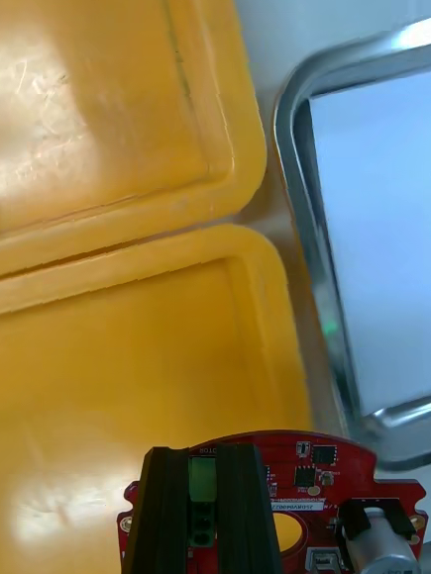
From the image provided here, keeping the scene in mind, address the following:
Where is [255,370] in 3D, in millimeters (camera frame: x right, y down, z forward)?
(26, 55, 258)

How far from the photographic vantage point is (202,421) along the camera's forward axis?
0.26 metres

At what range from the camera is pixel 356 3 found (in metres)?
0.22

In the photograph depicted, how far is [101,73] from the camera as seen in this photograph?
0.687 ft

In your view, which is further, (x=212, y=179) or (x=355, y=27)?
(x=355, y=27)

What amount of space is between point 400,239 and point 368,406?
0.381 ft

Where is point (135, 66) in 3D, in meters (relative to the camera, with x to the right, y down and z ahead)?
(-0.045, -0.123, 0.211)

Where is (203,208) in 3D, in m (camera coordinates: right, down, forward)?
(-0.005, -0.034, 0.167)

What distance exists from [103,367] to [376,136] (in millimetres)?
219

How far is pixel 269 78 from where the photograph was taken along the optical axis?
221mm

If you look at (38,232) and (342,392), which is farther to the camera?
(342,392)

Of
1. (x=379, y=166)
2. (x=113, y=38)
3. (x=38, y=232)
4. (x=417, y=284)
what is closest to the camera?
(x=38, y=232)

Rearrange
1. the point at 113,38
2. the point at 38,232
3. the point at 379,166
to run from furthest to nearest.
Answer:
1. the point at 379,166
2. the point at 113,38
3. the point at 38,232

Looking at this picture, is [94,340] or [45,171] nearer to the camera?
[45,171]

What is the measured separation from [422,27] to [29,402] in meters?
0.31

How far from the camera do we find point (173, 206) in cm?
16.6

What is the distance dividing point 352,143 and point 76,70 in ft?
0.54

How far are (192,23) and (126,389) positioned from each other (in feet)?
0.67

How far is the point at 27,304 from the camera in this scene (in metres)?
0.17

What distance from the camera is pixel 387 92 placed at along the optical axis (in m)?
0.23

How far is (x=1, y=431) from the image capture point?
0.25 metres

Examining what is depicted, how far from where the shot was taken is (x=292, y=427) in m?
0.19

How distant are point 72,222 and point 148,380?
4.92 inches
